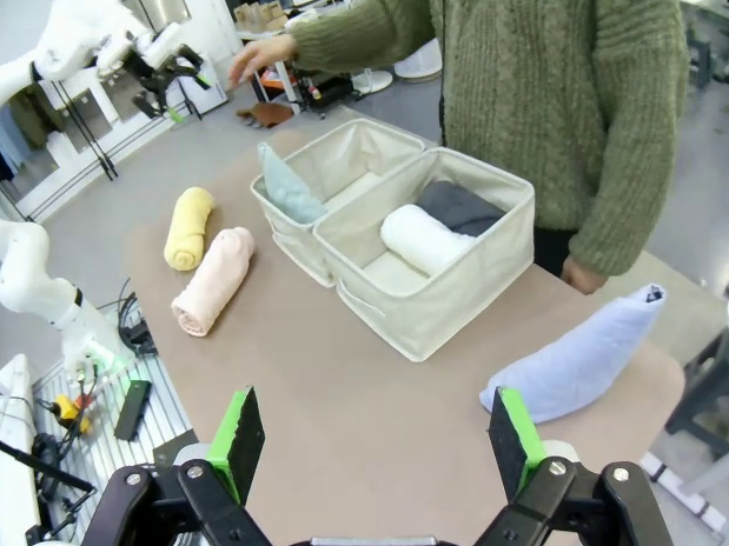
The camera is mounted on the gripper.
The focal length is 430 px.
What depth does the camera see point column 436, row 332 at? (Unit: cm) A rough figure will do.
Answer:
59 cm
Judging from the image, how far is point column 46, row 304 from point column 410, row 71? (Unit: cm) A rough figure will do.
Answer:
313 cm
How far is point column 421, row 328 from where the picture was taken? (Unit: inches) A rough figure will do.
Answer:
22 in
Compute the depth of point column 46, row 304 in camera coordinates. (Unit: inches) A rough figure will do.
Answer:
30 in
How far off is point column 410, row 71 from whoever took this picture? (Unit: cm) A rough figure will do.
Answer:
317 cm
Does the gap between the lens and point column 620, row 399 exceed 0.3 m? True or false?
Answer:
true
